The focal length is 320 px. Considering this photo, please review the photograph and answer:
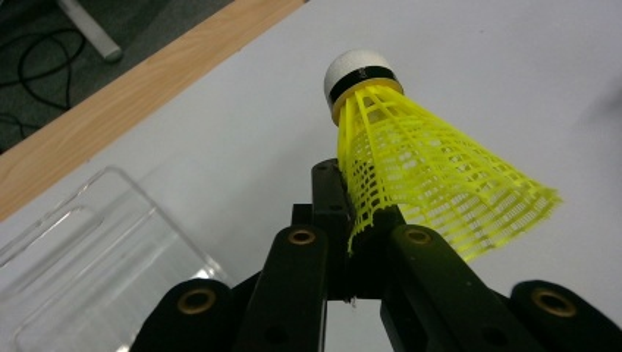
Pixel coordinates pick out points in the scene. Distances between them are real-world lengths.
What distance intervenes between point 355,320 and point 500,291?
11.8 cm

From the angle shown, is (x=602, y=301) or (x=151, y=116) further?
(x=151, y=116)

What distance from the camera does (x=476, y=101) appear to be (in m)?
0.33

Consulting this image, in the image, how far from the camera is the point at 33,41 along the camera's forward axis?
1328 mm

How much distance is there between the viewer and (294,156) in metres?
0.31

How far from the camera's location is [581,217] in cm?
27.2

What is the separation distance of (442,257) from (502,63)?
359 millimetres

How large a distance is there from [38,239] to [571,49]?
56.9cm

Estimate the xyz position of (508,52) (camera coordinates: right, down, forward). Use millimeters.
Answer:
(219, -138, 350)

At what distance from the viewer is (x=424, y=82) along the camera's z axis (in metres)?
0.34

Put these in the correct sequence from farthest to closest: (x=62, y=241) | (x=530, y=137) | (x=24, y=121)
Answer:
(x=24, y=121)
(x=530, y=137)
(x=62, y=241)

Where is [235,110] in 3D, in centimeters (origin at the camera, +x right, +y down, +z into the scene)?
(-7.9, -6.8, 33.1)

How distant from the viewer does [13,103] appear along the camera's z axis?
1207mm

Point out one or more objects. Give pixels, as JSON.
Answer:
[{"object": "shuttlecock", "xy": [418, 166]}]

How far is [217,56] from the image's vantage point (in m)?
0.39

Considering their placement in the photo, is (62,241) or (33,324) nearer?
(33,324)

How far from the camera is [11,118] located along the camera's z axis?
118.2cm

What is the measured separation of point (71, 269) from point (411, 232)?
1.007 feet
